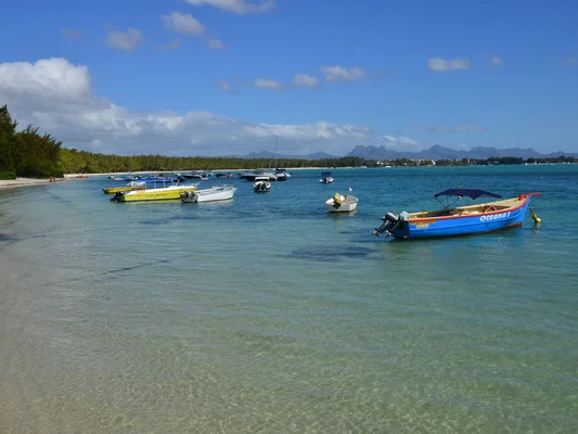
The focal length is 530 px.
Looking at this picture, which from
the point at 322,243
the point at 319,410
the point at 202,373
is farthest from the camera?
the point at 322,243

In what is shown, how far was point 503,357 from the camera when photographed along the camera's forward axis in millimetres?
9574

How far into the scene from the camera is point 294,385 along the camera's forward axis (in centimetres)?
853

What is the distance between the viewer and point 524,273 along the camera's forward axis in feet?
56.4

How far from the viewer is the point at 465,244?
23973 millimetres

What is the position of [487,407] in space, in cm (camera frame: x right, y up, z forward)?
(291, -279, 770)

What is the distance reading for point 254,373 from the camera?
29.6 ft

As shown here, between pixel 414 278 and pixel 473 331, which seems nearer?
pixel 473 331

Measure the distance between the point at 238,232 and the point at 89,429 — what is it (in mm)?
22714

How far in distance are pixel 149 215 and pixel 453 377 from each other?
36044mm

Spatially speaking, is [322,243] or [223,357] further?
[322,243]

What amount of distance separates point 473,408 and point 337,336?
143 inches

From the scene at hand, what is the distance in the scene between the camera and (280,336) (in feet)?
35.7

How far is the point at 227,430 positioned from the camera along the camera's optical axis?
718 centimetres

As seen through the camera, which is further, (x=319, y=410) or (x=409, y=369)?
(x=409, y=369)

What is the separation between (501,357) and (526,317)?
9.63ft

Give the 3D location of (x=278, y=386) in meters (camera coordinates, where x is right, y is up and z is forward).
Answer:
(-0.17, -2.72, 8.51)

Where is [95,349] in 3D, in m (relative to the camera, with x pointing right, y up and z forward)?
(-3.72, -2.56, 10.30)

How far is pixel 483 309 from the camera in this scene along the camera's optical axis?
503 inches

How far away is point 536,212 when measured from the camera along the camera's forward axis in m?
40.5

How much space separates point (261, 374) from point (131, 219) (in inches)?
1241

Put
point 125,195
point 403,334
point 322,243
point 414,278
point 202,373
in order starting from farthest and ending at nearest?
point 125,195 → point 322,243 → point 414,278 → point 403,334 → point 202,373

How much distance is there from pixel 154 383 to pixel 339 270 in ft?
33.3
